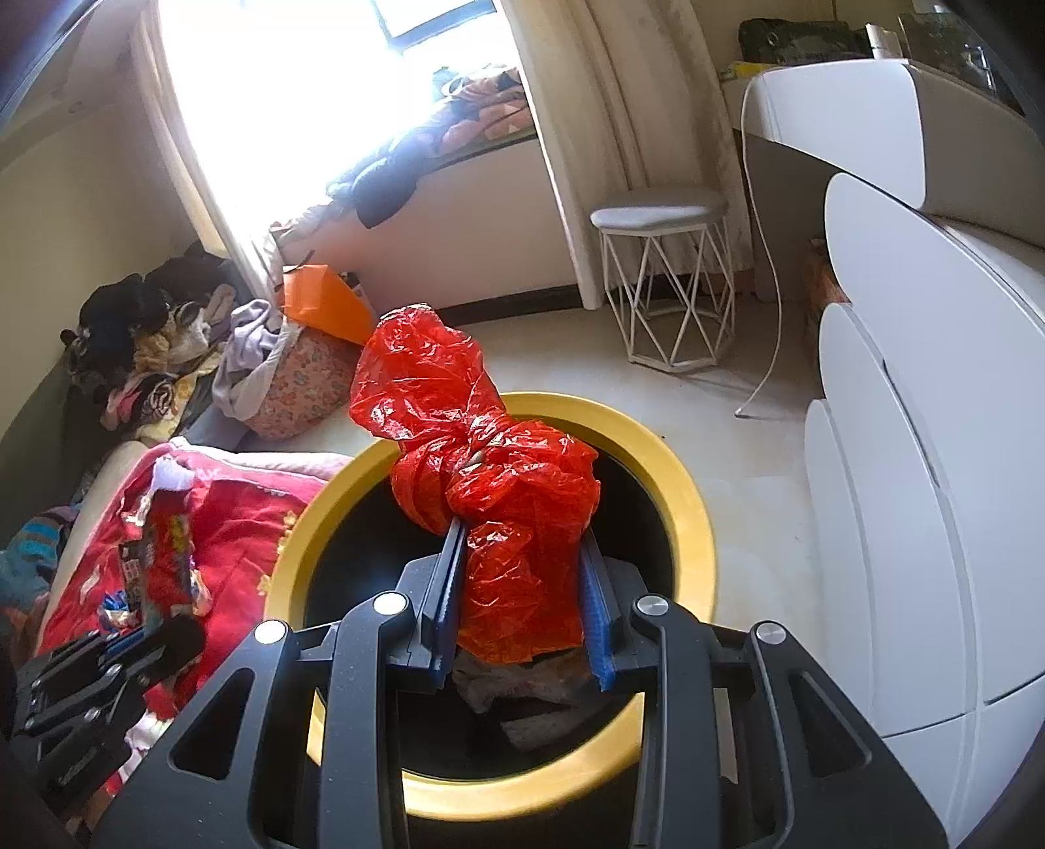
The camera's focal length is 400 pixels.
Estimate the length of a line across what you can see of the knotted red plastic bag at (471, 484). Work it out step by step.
Physical span ≈ 5.9 cm
Edge pixels: (408, 515), (572, 437)
Span in the image = √((572 - 408)² + (515 - 437)²) = 182 px
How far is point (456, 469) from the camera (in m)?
0.12
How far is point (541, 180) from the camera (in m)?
1.10
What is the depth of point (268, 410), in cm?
132.2
